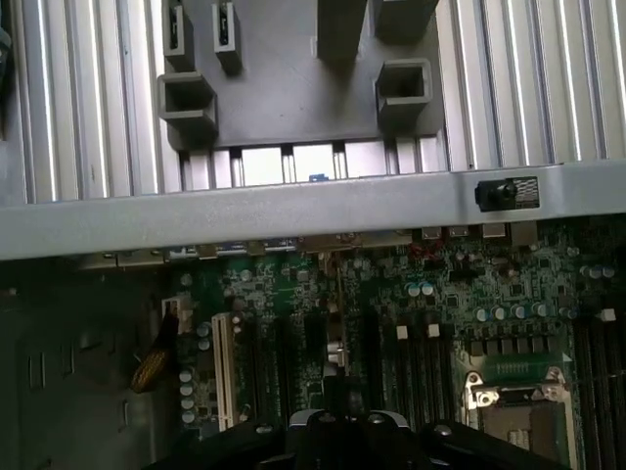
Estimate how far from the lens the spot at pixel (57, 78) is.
Approx. 29.9 cm.
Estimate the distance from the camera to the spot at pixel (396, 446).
Approx. 9.1 cm.
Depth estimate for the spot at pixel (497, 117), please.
Approx. 29.4 cm.
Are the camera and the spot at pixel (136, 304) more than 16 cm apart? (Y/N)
Y.
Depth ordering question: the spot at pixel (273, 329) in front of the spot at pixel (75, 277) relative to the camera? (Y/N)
N.
